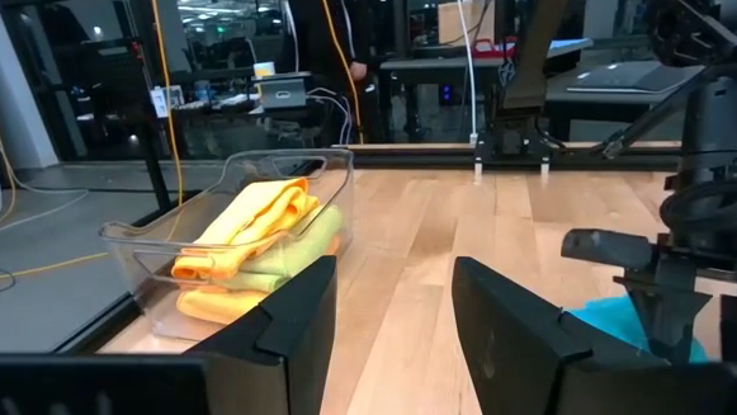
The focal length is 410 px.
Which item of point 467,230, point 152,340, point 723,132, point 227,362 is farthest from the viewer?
point 467,230

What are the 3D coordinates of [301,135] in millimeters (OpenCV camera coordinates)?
(-362, -387, 2195)

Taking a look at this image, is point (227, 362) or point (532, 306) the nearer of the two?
point (227, 362)

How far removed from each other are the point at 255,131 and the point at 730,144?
2.200 metres

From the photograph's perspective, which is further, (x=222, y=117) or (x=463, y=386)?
(x=222, y=117)

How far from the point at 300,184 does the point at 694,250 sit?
1.112 ft

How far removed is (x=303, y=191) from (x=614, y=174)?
0.468 meters

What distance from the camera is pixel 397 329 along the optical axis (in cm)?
34.8

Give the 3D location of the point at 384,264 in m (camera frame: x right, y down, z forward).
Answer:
(0.017, 0.061, 0.441)

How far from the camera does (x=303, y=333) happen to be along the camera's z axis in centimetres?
6.5

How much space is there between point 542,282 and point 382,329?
0.161m

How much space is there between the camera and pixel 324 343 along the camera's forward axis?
0.067m

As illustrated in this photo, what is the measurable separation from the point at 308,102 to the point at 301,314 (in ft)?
7.011

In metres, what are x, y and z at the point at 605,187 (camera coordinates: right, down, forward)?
(0.332, -0.028, 0.576)

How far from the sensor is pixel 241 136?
226.7 cm

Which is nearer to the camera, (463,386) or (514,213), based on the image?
(463,386)

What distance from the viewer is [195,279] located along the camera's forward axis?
0.377 m

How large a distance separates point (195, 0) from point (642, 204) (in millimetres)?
2823

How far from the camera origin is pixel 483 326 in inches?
3.29

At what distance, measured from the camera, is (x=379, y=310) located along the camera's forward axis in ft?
1.223

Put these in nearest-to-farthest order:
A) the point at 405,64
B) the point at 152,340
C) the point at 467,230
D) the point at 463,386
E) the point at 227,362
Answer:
the point at 227,362, the point at 463,386, the point at 152,340, the point at 467,230, the point at 405,64

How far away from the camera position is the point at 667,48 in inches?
10.69

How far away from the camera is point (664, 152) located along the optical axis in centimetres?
65.3
